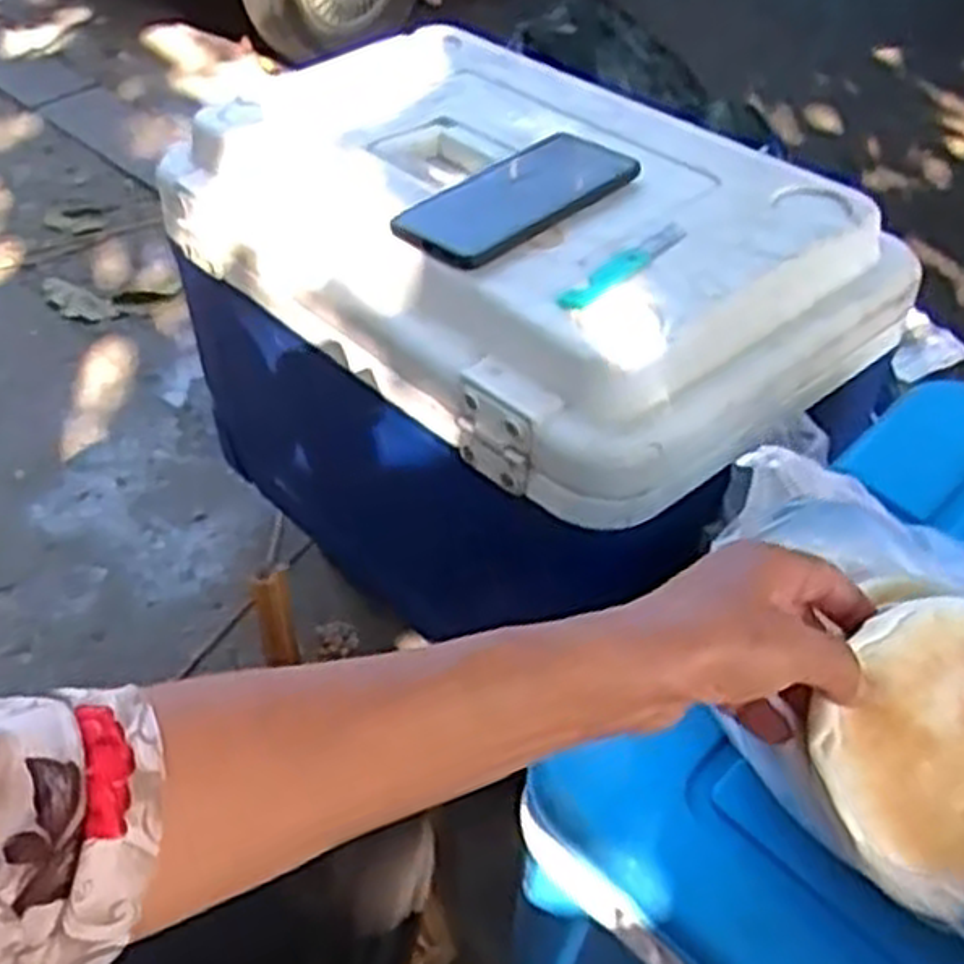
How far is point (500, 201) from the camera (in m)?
0.697
